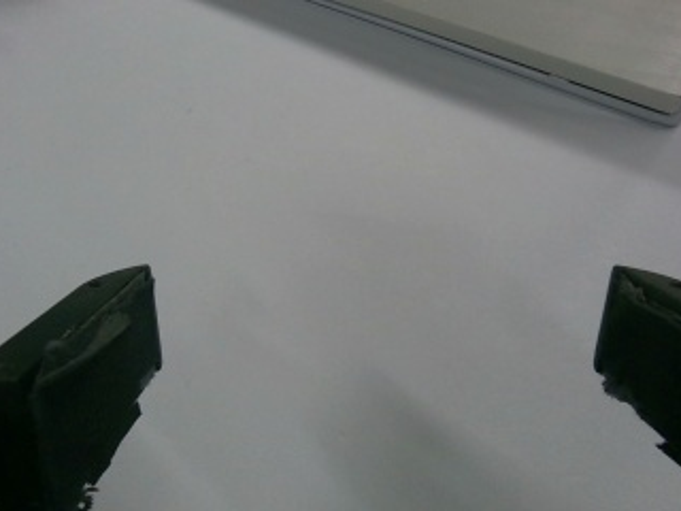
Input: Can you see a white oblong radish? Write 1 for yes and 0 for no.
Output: 0
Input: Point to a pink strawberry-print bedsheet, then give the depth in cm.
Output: Pink strawberry-print bedsheet not visible.
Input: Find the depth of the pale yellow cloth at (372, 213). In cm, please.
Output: No pale yellow cloth in this image.
